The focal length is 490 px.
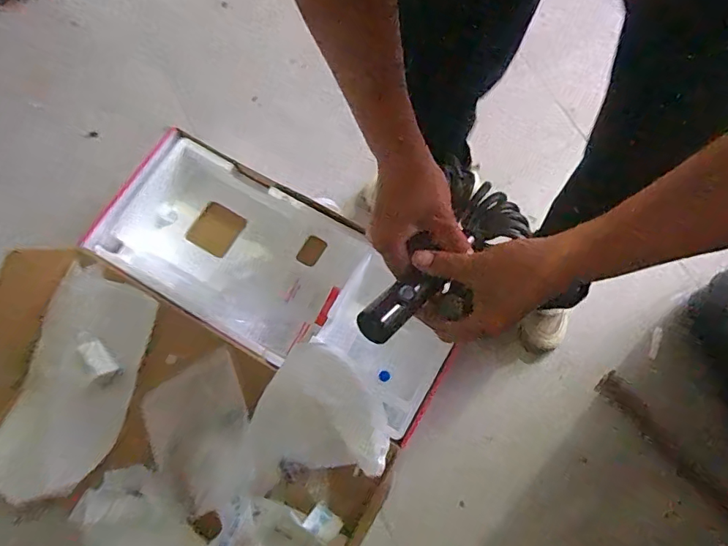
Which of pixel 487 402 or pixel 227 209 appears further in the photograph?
pixel 227 209

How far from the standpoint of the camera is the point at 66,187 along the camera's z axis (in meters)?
1.110

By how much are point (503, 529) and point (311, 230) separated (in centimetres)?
68.1

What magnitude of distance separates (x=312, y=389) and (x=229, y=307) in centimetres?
24.8

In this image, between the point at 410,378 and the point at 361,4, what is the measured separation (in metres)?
0.685

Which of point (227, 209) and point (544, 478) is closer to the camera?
point (544, 478)

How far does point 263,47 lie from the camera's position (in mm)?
1357

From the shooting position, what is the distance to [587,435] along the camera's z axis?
0.884 metres

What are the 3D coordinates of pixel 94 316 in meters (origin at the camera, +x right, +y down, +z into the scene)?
(-0.467, 0.076, 0.861)

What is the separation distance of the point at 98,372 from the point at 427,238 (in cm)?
73.0

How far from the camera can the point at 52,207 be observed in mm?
1168

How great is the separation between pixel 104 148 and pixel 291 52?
58.4 cm

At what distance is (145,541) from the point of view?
0.804 meters

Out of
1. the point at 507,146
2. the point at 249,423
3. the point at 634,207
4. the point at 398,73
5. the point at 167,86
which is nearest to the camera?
the point at 634,207

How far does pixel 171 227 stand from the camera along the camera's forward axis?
1.014m

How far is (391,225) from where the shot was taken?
392 mm

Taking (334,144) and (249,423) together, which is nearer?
(249,423)

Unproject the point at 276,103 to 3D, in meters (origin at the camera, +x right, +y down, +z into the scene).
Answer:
(-0.245, -0.476, 1.380)

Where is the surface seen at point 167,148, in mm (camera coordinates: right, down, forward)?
(-390, -246, 982)

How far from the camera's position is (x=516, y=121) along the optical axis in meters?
1.047

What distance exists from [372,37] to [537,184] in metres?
0.763

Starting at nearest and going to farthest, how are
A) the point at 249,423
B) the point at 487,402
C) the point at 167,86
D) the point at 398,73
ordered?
the point at 398,73 < the point at 249,423 < the point at 487,402 < the point at 167,86

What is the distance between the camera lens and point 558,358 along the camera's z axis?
0.937 meters
